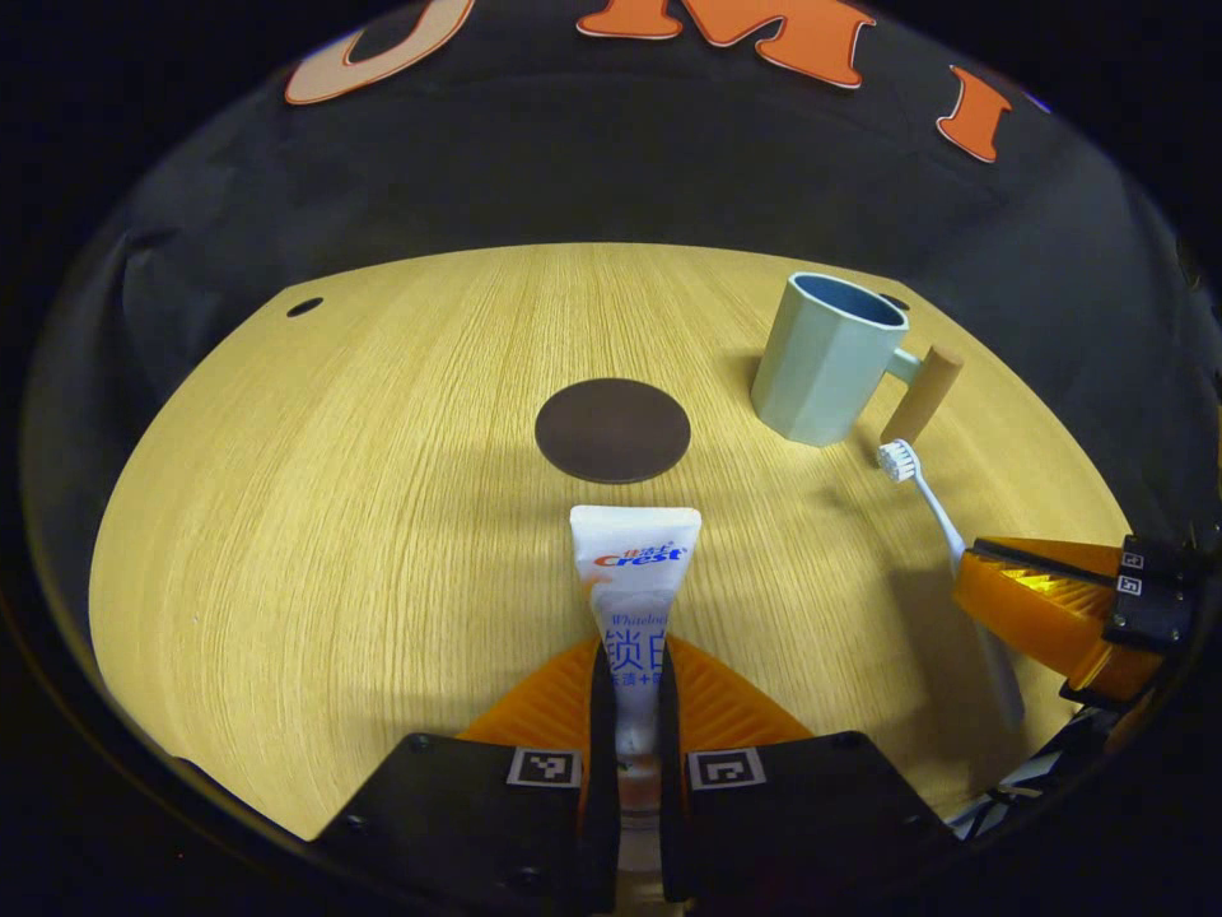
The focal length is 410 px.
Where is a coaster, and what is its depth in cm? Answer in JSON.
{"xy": [612, 429], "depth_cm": 22.7}
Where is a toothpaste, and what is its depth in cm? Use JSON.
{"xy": [633, 599], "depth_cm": 13.3}
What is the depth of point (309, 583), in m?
0.14
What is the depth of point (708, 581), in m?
0.17
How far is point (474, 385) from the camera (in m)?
0.25
